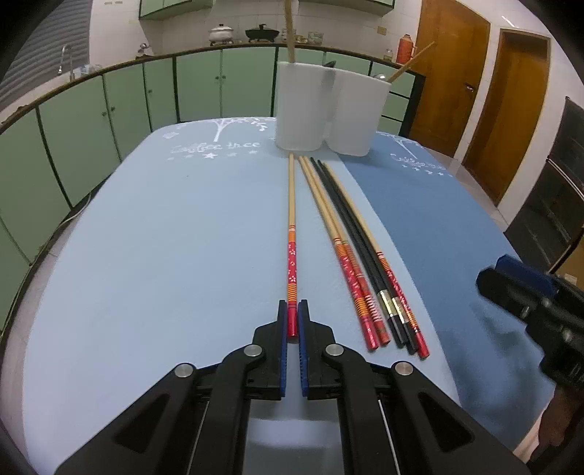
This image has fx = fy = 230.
Question: Is it the case that the worktop at pixel (164, 255) lies farther from the camera than the white utensil holder at pixel (325, 108)?
Answer: no

Question: Is it the case that the point at (200, 102) lies farther from the camera than the single chopstick at pixel (291, 234)?
Answer: yes

Question: Is it the case that the point at (325, 130) lies farther from the camera than the point at (420, 297)?
Answer: yes

Question: Is it the case that the point at (425, 382) lies farther from the camera than the point at (375, 249)?
Answer: no

Question: Is it the case that the point at (157, 83) lies farther from the camera than the point at (348, 72)?
Answer: yes

Question: Quick check: how far is the point at (375, 249) from the single chopstick at pixel (291, 234)? In centimetres, please. Tell me briefly.
Answer: approx 6.9 cm

Question: How far do you reckon the point at (420, 297) is from the worktop at pixel (164, 255)? In centimetres, please. Tell me briefly.
Answer: I get 19.8 cm.

Question: Give the 3D distance separating the white utensil holder at pixel (325, 108) and the point at (348, 72). In centimetres, please. Tell me briefly.
Answer: 5.9 cm or so.

